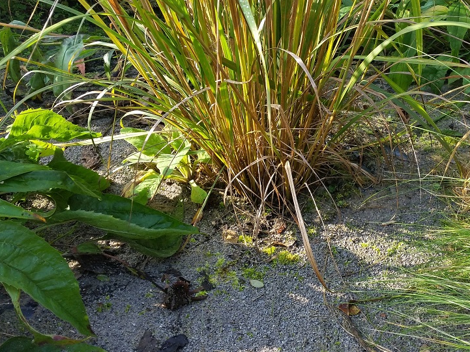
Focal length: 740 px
Looking at this photo, what's the depth of the broad green leaf seen at (x=128, y=222)?
Answer: Around 931 millimetres.
